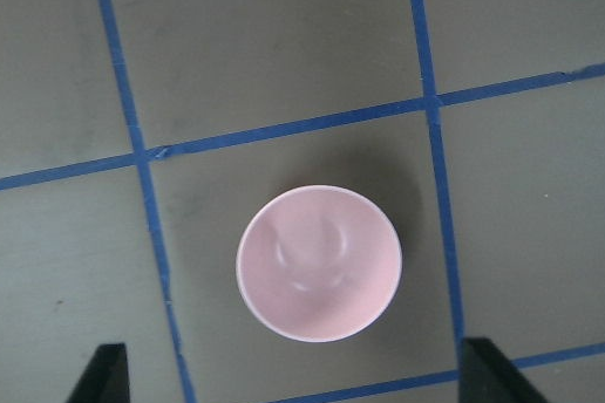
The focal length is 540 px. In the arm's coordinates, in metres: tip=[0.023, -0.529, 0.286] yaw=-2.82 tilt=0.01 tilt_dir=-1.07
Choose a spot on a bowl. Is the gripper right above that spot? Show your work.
Bowl: pixel (319, 254)
Where the gripper would land: (269, 206)
Gap right in the picture ≈ 0.041 m
Gap up in the picture ≈ -0.048 m
Picture right, in the arm's axes = (cos(yaw), sin(yaw)) = (cos(-2.82), sin(-2.82)) = (-0.949, -0.316)
Picture up, in the arm's axes = (-sin(yaw), cos(yaw)) = (0.316, -0.949)
Move = gap right × picture right + gap up × picture up = 0.041 × (-0.949, -0.316) + (-0.048) × (0.316, -0.949) = (-0.054, 0.033) m
New position = tip + move = (0.023, -0.529) + (-0.054, 0.033) = (-0.031, -0.496) m
Length of the move = √((-0.054)² + 0.033²) = 0.063 m
Lined up (within 0.02 m)? 0.063 ≥ 0.02, so no
